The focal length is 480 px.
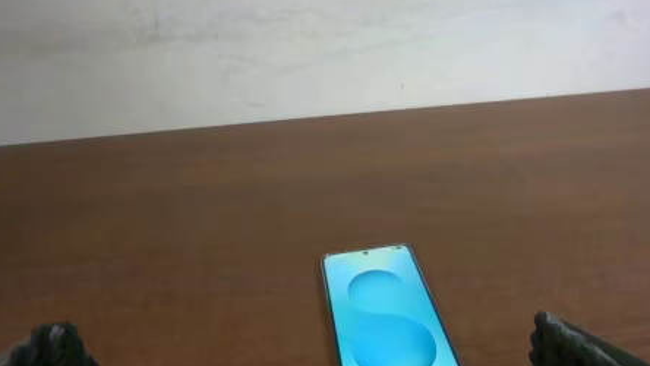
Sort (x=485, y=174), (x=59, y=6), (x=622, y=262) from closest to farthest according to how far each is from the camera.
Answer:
1. (x=622, y=262)
2. (x=485, y=174)
3. (x=59, y=6)

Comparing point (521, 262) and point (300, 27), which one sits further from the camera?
point (300, 27)

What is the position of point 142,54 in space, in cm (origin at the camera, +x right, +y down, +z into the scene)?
(-22.6, -15.9, 58.0)

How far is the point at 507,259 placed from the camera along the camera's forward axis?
1.204ft

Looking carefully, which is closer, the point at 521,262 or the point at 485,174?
the point at 521,262

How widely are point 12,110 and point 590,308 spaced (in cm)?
67.4

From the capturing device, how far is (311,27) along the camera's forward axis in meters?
0.58

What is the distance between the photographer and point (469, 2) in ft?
1.87

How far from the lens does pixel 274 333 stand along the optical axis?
32.0 cm

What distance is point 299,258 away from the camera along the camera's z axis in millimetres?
385

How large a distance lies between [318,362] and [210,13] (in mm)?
431

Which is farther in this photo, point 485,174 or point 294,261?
point 485,174

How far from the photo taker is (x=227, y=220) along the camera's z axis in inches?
17.34

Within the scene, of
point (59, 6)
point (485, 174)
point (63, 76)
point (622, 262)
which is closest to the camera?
point (622, 262)

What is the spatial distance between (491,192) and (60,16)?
0.52 m

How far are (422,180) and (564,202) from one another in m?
0.13

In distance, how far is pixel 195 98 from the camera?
0.61m

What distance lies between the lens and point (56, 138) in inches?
24.91

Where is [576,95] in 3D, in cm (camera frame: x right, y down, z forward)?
(33.1, -11.5, 63.2)

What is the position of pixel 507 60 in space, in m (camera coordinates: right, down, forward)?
(0.232, -0.156, 0.609)

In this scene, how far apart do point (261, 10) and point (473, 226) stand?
13.86 inches

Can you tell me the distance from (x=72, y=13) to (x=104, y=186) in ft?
0.71

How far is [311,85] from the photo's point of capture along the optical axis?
2.012 feet
